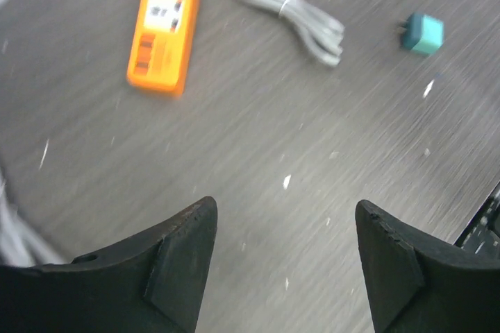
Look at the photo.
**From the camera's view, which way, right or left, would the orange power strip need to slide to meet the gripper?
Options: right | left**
right

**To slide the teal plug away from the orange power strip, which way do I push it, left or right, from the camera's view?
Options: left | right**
right

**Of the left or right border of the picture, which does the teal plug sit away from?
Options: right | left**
left

